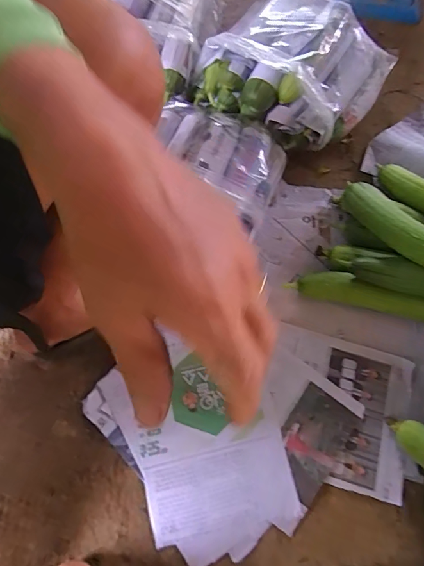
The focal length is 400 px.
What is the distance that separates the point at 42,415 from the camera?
648 mm

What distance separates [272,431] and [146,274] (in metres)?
0.508

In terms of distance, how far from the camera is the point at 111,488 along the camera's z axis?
0.614 meters

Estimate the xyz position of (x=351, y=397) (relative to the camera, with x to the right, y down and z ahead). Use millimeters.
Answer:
(206, 161, 634)

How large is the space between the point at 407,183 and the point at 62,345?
634mm

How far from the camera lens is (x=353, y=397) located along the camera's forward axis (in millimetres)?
633

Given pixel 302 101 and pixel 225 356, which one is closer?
pixel 225 356

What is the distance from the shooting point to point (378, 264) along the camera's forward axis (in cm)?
61.4

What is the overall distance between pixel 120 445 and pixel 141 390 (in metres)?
0.467

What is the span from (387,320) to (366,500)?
0.249m

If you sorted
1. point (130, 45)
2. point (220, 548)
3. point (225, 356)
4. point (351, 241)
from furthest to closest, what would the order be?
point (351, 241) → point (220, 548) → point (130, 45) → point (225, 356)

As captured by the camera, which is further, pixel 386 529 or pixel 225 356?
pixel 386 529

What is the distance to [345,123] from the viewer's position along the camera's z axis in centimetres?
69.2

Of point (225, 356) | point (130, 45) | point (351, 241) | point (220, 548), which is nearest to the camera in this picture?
point (225, 356)

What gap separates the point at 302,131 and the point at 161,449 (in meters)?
0.548

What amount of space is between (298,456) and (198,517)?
0.158 m

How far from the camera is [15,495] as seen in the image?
616 millimetres

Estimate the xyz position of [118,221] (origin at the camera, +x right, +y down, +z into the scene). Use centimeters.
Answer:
(-4.2, -2.9, 17.7)

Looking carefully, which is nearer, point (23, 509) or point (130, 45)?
point (130, 45)

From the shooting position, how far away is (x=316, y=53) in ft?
2.005

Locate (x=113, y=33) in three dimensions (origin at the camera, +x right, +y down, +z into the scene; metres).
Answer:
(-0.086, -0.217, 0.321)

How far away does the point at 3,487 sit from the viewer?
61.9cm

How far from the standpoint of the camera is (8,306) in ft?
1.397
